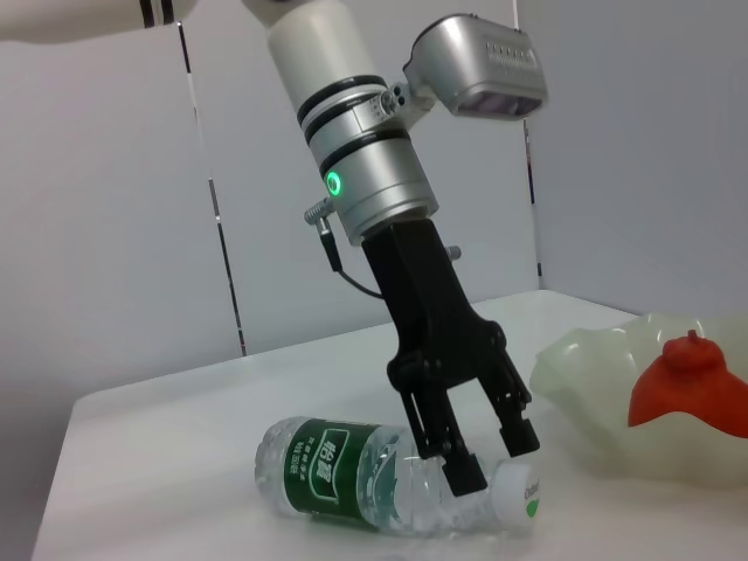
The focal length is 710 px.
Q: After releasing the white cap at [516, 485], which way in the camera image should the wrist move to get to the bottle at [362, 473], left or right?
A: left
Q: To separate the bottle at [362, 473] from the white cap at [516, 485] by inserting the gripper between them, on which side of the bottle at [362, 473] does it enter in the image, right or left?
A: right
